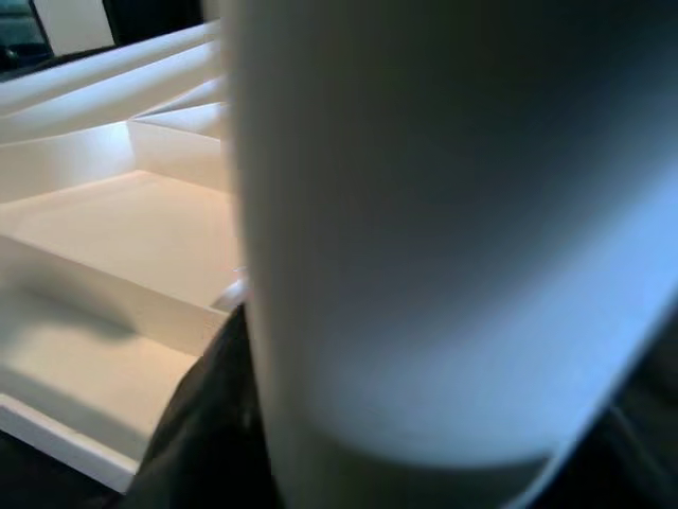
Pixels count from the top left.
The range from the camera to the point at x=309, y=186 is 47 mm.
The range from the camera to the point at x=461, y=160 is 43 mm.
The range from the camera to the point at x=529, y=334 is 53 mm.
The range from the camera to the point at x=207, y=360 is 67 mm.
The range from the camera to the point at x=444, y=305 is 50 mm.
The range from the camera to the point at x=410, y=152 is 43 mm.
